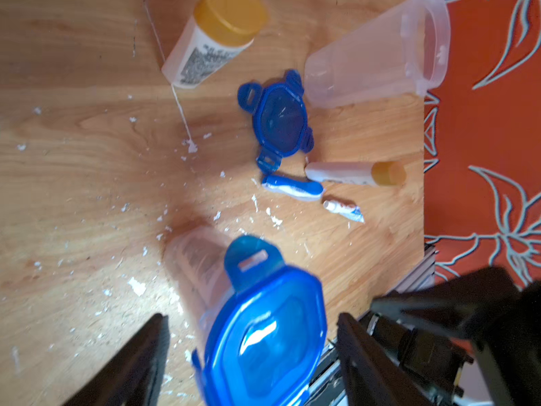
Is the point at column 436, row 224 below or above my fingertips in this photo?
above

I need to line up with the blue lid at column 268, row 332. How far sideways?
0.008 meters to the right

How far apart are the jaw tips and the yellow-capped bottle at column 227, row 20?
~0.144 meters

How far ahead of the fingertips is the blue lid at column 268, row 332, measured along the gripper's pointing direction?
~0.016 meters

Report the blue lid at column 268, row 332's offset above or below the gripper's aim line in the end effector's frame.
0.029 meters down

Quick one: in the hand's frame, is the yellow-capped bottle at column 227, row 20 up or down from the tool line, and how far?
0.111 meters up

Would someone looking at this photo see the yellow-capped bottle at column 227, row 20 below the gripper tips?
no

